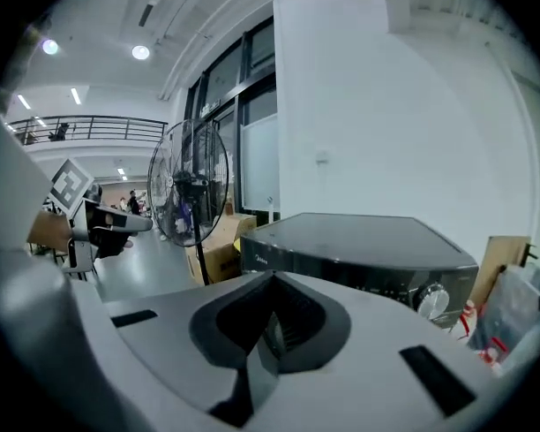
Q: Answer this for the image: the control panel at (378, 284) closer to the camera than the spot at (304, 103)? Return JSON.
A: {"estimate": true}
Q: Answer this for the image: the spot at (356, 243) closer to the camera than the spot at (321, 104)? Return JSON.
A: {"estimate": true}
Q: Answer this for the image: the spot at (222, 246) closer to the camera than the spot at (229, 201)? Return JSON.
A: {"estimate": true}
Q: Answer this for the image: the spot at (284, 88) closer to the camera than the spot at (198, 113)? Return JSON.
A: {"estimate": true}
